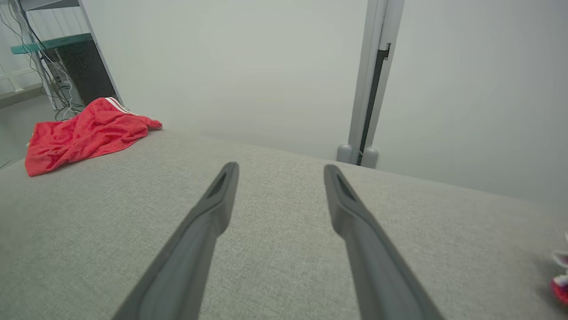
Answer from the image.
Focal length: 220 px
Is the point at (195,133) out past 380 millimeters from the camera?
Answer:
Yes
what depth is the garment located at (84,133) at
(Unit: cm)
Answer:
40.6 centimeters
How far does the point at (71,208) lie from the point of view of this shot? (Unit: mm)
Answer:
265 millimeters
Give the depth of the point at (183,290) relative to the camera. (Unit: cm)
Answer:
5.4 centimeters
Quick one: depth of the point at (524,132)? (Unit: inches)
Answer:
16.8 inches
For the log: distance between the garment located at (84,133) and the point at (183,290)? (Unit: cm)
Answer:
50.8 centimeters
